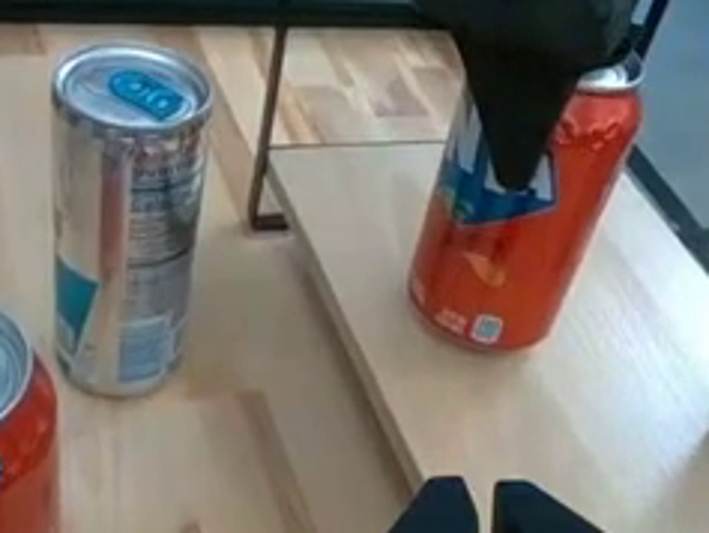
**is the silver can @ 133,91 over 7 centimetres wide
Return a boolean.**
False

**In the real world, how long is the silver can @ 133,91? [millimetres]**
About 137 millimetres, I think.

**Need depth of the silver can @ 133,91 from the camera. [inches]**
12.8 inches, roughly.

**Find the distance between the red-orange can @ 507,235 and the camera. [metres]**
Roughly 0.369 metres from the viewpoint.

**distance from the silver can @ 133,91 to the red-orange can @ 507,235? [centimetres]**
Roughly 14.3 centimetres in a straight line.

